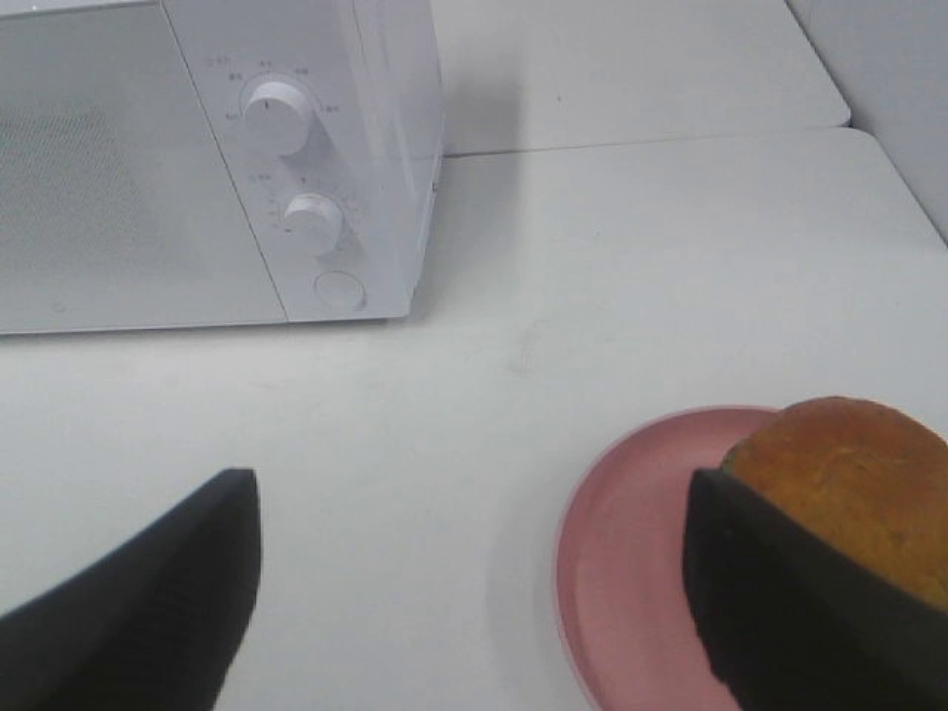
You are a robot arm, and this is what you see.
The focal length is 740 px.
Left or right of the gripper: the pink plate at (637, 563)? Format: JSON
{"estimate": "right"}
Is the gripper going to be short of the pink plate at (637, 563) even after moving 19 in in the direction it points? Format: JSON
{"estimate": false}
To have my jaws aim straight at the pink plate at (637, 563), which way in my camera view: up or down? Format: JSON
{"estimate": "down"}
